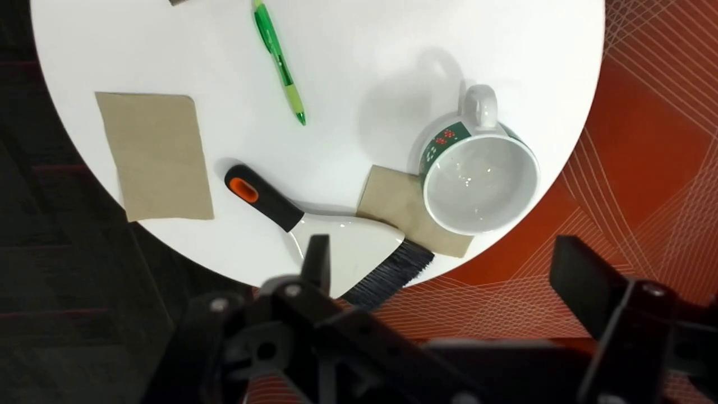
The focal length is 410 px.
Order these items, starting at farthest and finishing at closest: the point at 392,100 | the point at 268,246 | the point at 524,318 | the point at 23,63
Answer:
the point at 23,63 → the point at 524,318 → the point at 268,246 → the point at 392,100

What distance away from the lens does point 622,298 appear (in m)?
0.119

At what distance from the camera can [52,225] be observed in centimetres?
142.9

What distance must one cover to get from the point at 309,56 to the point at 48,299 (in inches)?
69.54

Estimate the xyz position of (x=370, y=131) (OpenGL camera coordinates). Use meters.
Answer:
(0.009, 0.083, -0.473)

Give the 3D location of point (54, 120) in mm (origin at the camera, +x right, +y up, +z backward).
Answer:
(-911, 247, -1220)

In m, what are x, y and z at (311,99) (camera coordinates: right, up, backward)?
(-0.056, 0.114, -0.451)

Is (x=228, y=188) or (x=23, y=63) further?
(x=23, y=63)

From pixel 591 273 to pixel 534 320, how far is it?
1.019m

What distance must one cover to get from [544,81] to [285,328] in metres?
0.436

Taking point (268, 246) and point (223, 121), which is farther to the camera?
point (268, 246)

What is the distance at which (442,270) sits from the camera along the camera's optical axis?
1.865ft

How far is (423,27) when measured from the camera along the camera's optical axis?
414 millimetres

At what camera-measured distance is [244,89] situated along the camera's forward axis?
17.48 inches

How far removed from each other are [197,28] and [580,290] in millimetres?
413

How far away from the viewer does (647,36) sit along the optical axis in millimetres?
707

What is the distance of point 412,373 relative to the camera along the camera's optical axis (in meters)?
0.077

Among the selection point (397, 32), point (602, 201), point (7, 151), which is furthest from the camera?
point (7, 151)

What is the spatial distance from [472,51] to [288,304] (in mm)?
394

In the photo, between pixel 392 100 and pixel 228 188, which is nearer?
pixel 392 100

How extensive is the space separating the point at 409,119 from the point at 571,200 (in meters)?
0.575

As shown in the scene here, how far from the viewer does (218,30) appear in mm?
411

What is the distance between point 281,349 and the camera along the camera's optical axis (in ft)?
0.377
